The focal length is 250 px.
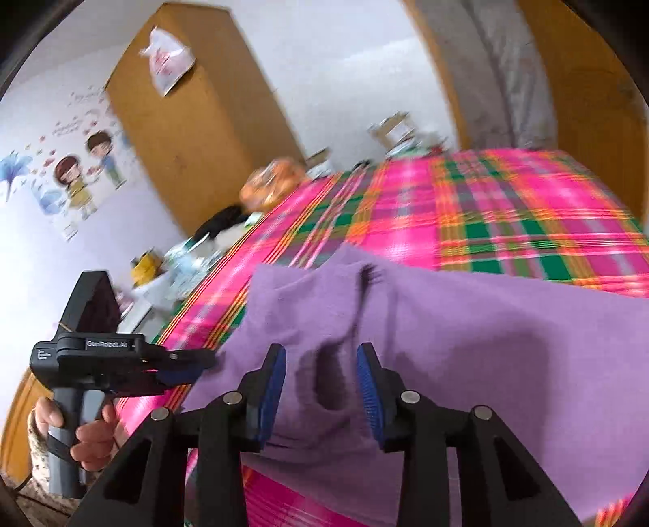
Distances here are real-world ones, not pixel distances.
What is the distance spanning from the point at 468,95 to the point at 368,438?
1.792 m

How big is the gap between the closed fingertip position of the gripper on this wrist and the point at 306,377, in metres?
0.046

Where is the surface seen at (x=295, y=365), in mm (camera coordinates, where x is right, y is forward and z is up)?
(-19, 172, -58)

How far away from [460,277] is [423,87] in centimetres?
136.8

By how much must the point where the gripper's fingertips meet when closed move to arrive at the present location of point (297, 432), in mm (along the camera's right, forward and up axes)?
(-16, 10, -58)

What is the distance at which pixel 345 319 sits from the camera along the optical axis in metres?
0.192

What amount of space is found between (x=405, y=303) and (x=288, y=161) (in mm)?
849

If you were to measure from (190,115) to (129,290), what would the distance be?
104.5cm

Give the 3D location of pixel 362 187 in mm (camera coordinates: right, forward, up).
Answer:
(85, 492, 204)

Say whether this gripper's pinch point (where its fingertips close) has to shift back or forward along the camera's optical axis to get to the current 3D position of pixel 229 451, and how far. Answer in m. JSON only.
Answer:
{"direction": "back", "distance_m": 0.076}

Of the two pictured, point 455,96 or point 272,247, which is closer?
point 272,247

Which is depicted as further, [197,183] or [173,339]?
[197,183]

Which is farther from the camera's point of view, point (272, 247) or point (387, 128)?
point (387, 128)

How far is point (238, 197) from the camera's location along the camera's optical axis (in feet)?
3.845

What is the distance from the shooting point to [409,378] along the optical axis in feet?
0.479

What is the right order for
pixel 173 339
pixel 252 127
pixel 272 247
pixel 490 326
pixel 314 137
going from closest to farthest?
pixel 490 326, pixel 173 339, pixel 272 247, pixel 252 127, pixel 314 137

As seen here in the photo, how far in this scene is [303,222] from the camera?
0.465 metres

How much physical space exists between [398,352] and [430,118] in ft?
4.665

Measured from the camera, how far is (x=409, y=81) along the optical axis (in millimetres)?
943

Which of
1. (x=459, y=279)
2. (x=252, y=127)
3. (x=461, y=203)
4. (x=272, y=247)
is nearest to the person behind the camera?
(x=459, y=279)

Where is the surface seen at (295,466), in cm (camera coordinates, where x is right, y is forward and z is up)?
(-1.7, 12.9, -11.8)

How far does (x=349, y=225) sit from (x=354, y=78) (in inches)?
49.66

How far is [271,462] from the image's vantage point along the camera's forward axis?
0.135m

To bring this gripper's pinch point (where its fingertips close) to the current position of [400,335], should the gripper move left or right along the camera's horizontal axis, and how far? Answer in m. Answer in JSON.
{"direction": "right", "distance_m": 0.056}

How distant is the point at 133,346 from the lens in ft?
0.461

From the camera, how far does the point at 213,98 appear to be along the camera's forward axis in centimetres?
80.8

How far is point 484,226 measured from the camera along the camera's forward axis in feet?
0.810
